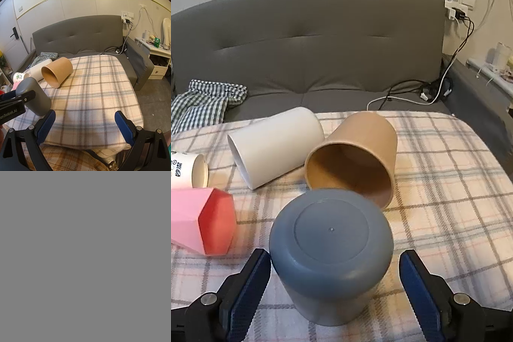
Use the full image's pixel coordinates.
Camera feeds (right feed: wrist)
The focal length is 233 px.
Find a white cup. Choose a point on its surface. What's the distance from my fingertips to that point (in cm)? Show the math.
Where the fingertips would meet: pixel (333, 253), depth ≈ 13.1 cm
White cup: pixel (274, 146), depth ≈ 23.5 cm
Forward = object depth - fingertip depth = 23.5 - 13.1 = 10.4 cm
Right of the fingertips ≈ -6.2 cm
Down from the fingertips ≈ -8.4 cm
Total distance = √(forward² + right² + down²) = √(10.4² + (-6.2)² + (-8.4)²) = 14.7 cm
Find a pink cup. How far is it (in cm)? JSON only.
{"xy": [190, 219], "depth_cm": 16.6}
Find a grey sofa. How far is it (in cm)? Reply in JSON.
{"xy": [305, 48], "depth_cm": 74.0}
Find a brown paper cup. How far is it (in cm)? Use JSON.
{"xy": [353, 157], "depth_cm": 28.6}
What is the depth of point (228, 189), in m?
0.264
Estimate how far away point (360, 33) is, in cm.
71.0
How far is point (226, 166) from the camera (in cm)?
29.2
